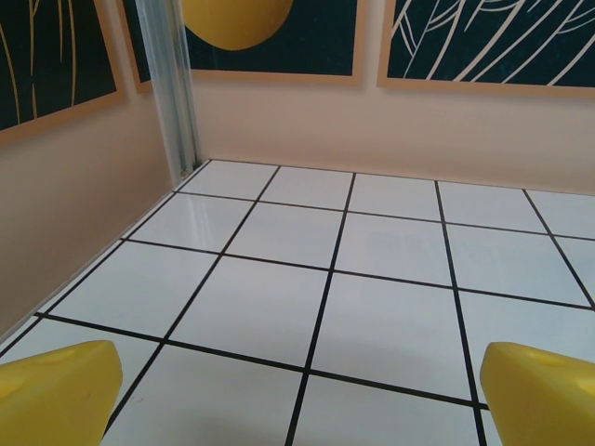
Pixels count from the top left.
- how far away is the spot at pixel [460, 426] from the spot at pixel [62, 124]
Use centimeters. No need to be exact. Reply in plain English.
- approx 40 centimeters
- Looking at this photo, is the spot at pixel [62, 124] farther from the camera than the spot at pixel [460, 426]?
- Yes.
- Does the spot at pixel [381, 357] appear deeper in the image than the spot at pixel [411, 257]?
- No.
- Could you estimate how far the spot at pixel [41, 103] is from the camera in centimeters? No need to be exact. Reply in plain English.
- Roughly 32 centimeters from the viewpoint.
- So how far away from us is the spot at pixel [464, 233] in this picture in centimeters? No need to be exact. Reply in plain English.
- I'd estimate 36 centimeters.
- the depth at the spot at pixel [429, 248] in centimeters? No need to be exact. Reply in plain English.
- Around 34 centimeters.
